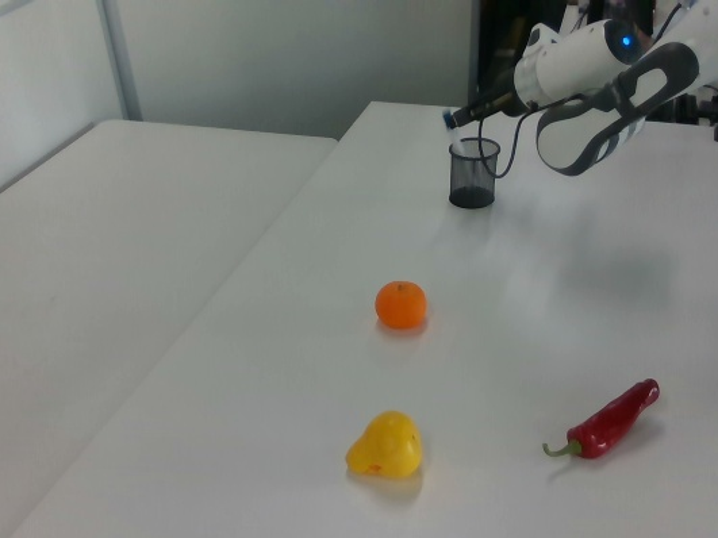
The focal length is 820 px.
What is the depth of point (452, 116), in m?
1.411
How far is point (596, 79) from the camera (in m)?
1.164
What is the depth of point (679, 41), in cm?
100.6
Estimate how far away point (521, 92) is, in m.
1.261
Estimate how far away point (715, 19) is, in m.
0.978
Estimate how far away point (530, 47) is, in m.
1.267
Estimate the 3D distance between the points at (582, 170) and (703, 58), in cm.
21.9
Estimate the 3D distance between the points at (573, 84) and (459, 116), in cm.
23.2
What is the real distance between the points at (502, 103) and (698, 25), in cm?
35.7
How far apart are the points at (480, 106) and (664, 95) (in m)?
0.354
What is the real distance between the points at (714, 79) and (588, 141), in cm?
16.9
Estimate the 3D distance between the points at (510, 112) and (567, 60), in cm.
15.6
